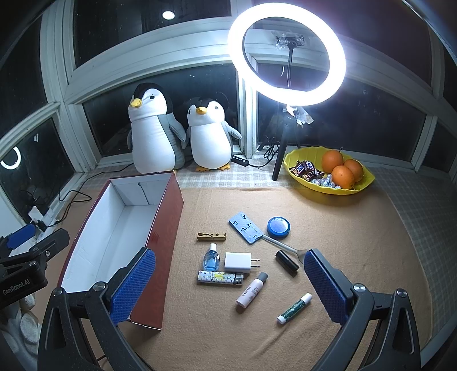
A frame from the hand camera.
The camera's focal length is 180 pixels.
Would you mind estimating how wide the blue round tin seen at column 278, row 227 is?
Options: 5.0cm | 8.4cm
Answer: 5.0cm
